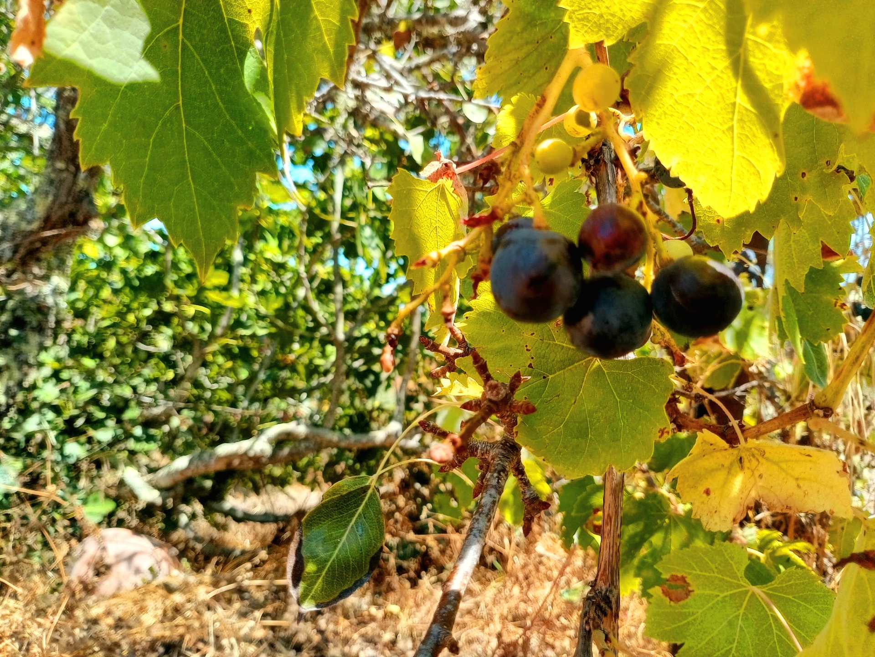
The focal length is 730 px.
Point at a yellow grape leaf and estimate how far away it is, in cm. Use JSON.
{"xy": [759, 480], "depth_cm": 18.5}
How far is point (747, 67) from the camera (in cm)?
12.0
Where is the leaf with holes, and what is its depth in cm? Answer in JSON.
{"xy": [574, 393], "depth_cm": 15.9}
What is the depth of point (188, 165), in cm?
16.9
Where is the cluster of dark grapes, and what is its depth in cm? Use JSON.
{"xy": [607, 284], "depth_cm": 12.8}
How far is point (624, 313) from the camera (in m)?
0.13
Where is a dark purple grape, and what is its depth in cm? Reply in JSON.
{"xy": [535, 273], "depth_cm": 12.1}
